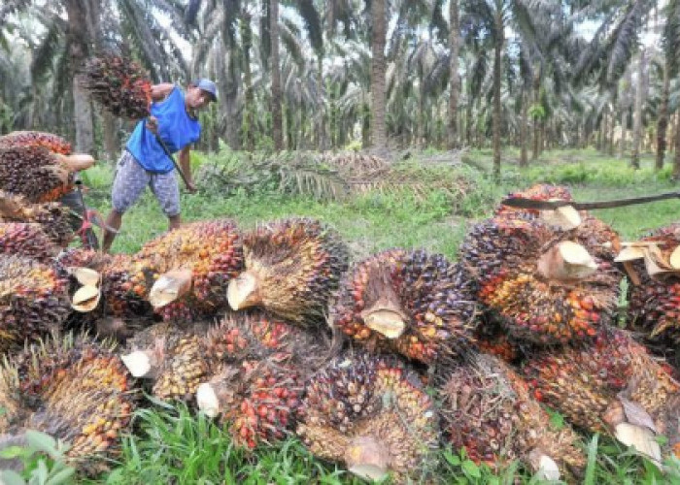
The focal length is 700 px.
What depth does the camera see the oil palm fruit bunch at (608, 388) at? A rough figure will do.
2.2 metres.
Range to the point at (667, 263)? A rough figure will do.
2.3 metres.
Camera-to-point at (540, 363) range? A rough figure will do.
2.3 metres.
If I'm looking through this camera, how far away is the point at (664, 393)? A rough figure will do.
2.2 metres.
how far apart the oil palm fruit bunch at (608, 388) and the point at (667, 263)
A rough figure will do.
0.4 metres.
Could you estimate how far the point at (604, 371) is from the camera? A rough figure will do.
2.2 metres.
How far does the point at (604, 371) sit from the point at (540, 363)? A rough figure will do.
0.2 metres.
